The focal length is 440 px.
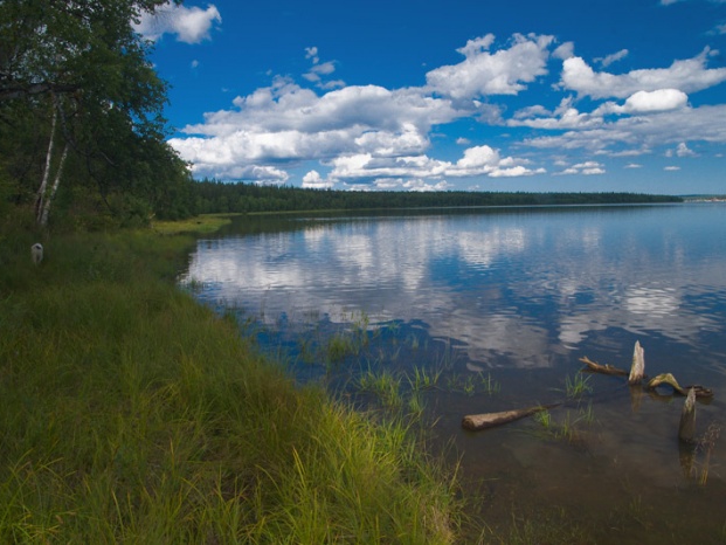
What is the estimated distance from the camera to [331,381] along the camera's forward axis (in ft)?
38.7

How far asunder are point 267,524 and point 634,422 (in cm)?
879

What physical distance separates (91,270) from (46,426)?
41.0 feet

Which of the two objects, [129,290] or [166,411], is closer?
[166,411]

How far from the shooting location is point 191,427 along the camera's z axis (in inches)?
246

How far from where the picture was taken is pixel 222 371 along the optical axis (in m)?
7.75

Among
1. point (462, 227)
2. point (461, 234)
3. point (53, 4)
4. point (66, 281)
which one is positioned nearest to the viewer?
point (53, 4)

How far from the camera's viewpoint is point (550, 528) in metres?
6.40

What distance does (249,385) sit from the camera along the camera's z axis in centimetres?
739

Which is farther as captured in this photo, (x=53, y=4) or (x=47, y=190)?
(x=47, y=190)

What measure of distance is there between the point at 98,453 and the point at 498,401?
8726 millimetres

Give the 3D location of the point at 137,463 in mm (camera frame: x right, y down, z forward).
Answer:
(-2474, 2097, 4761)

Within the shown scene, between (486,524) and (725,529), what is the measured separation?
3.51m

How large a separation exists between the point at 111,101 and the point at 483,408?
1624cm

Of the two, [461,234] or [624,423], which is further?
[461,234]

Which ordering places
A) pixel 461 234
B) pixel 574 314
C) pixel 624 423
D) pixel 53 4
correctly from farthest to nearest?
pixel 461 234, pixel 574 314, pixel 53 4, pixel 624 423

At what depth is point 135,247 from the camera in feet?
106

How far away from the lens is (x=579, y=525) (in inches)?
257

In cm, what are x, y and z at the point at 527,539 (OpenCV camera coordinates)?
(226, 367, 610)

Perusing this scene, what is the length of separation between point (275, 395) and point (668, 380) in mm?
10112

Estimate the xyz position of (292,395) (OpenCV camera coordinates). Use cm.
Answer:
(-118, 207, 734)

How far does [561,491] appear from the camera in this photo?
7315 millimetres

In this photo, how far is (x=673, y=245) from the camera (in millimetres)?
44844
